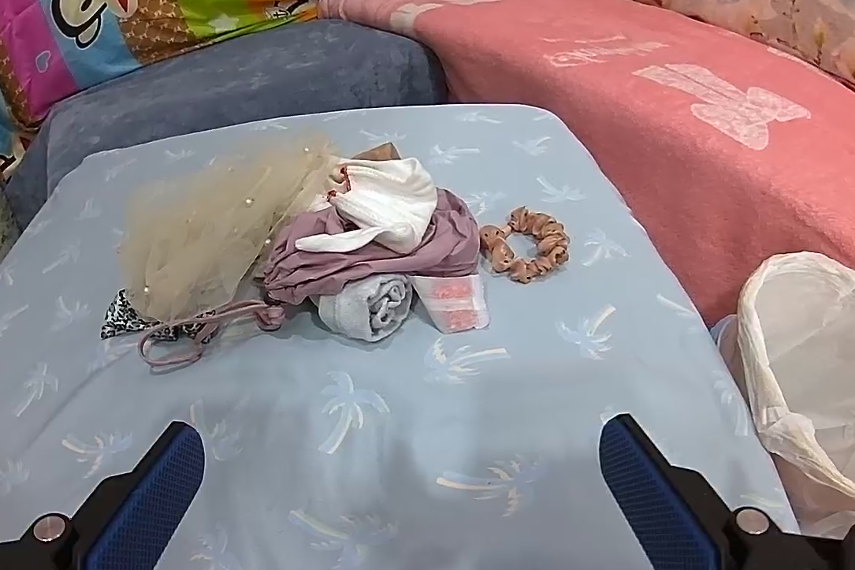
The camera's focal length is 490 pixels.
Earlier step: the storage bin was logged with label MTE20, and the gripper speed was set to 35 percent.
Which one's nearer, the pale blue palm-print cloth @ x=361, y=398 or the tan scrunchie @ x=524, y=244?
pale blue palm-print cloth
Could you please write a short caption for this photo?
Fabric items piled on a palm-print surface
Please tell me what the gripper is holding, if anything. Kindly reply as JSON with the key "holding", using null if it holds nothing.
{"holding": null}
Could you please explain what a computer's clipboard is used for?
It temporarily holds copied or cut content so that it can be pasted elsewhere.
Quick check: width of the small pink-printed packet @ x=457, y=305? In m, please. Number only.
0.043
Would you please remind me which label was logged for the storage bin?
MTE20
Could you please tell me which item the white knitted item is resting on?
The white knitted item is resting on the mauve cloth.
